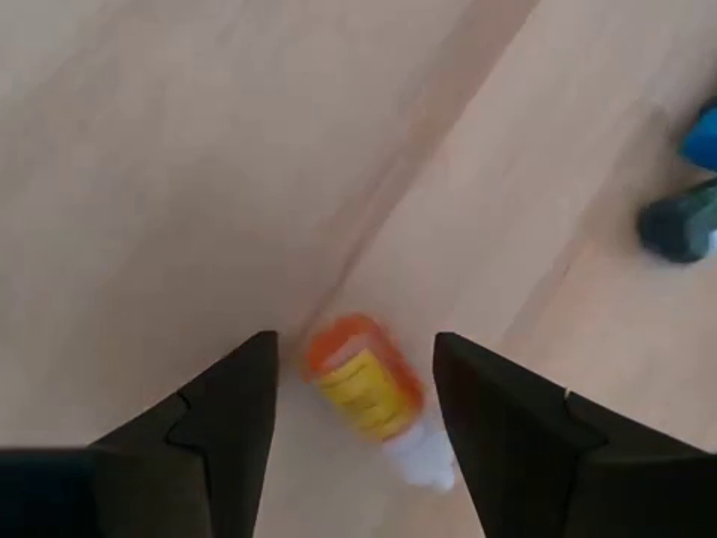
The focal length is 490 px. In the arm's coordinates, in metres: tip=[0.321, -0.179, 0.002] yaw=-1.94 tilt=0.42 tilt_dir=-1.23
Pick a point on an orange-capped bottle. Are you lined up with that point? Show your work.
Orange-capped bottle: pixel (375, 392)
Spot straight below the gripper: (359, 357)
Error right in the image ~ -0.001 m
Error up in the image ~ -0.005 m
Image right, in the arm's axes = (cos(yaw), sin(yaw)) = (cos(-1.94), sin(-1.94)) = (-0.361, -0.933)
Image up, in the arm's axes = (-sin(yaw), cos(yaw)) = (0.933, -0.361)
Move = error right * image right + error up * image up = -0.001 * (-0.361, -0.933) + (-0.005) * (0.933, -0.361) = (-0.004, 0.003) m
Target = tip + move = (0.321, -0.179) + (-0.004, 0.003) = (0.317, -0.176) m
Distance to move = sqrt((-0.004)**2 + 0.003**2) = 0.005 m
Lined up (within 0.02 m)? 0.005 < 0.02, so yes
